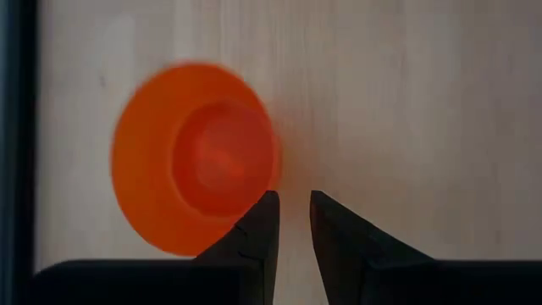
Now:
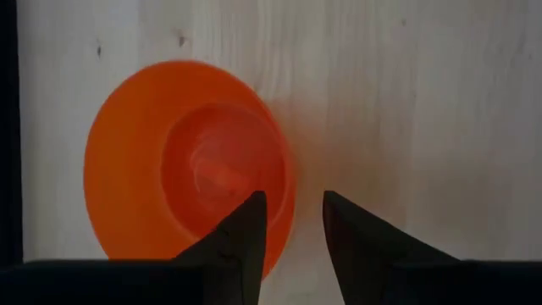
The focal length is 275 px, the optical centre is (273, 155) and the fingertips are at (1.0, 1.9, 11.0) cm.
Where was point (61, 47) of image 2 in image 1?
[73, 81]
